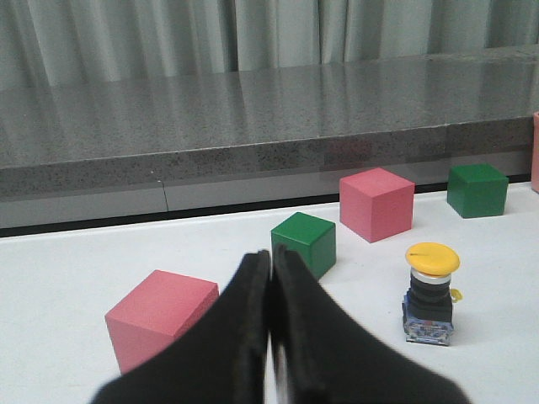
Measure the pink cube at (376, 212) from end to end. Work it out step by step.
Physical span ≈ 8.9 cm
Edge pixels: (376, 168), (376, 240)
Span in the image = 240 - 168 = 72 px
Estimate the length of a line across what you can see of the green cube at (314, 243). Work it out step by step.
Physical span ≈ 6.7 cm
Edge pixels: (283, 221), (335, 258)
Span in the image = √((335 - 283)² + (258 - 221)²) = 64 px
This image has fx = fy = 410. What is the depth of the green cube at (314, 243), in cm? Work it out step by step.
Distance from the camera = focal length · physical span / span in the image = 410 · 6.7 / 64 = 42.9 cm
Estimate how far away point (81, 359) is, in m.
0.347
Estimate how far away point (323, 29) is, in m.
1.115
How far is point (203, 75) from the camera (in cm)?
109.4
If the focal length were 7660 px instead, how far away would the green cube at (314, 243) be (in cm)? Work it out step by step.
Distance from the camera = focal length · physical span / span in the image = 7660 · 6.7 / 64 = 801.9 cm
